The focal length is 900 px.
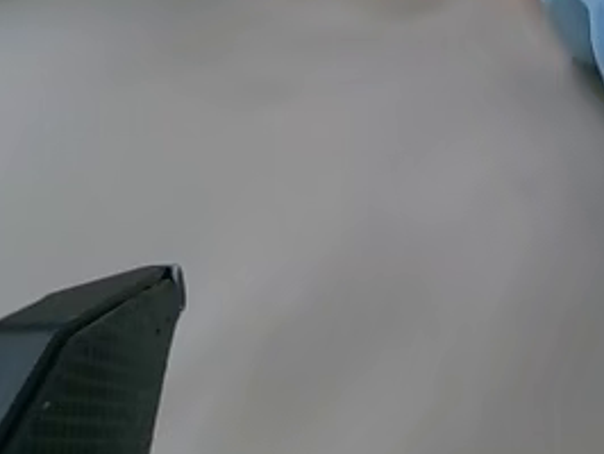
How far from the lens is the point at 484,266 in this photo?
207mm

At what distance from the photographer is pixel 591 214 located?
22.2 cm

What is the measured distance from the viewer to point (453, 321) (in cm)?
19.3

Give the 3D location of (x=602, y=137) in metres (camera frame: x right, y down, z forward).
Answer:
(0.087, -0.026, 0.251)

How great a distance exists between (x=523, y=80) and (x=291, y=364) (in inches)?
5.43

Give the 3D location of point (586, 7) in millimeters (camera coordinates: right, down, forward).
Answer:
(83, -64, 251)

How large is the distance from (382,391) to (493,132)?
102 mm

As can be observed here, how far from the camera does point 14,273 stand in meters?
0.213

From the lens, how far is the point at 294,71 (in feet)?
0.923

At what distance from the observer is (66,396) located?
0.076 meters

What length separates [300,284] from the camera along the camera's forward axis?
8.03 inches

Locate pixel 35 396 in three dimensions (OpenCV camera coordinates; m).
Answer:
(-0.020, 0.013, 0.071)

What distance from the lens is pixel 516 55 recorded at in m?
0.290

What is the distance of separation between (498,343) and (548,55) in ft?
0.451

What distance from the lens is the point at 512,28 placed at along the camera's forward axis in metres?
0.305
